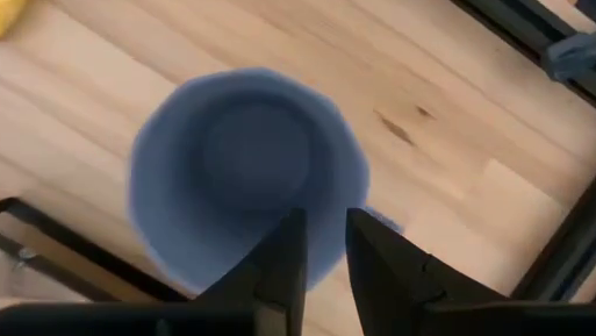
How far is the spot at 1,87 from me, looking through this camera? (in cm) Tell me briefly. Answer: The distance from the camera to the spot at 1,87 is 22.0 cm.
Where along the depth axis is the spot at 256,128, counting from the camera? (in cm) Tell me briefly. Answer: The camera is separated from the spot at 256,128 by 22.9 cm.
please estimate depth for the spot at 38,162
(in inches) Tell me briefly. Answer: From the lens, the spot at 38,162 is about 9.0 in away.
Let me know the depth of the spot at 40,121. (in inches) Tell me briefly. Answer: The z-distance from the camera to the spot at 40,121 is 8.9 in.
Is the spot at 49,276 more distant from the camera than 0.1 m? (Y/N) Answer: Y
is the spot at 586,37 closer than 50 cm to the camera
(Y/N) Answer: Y
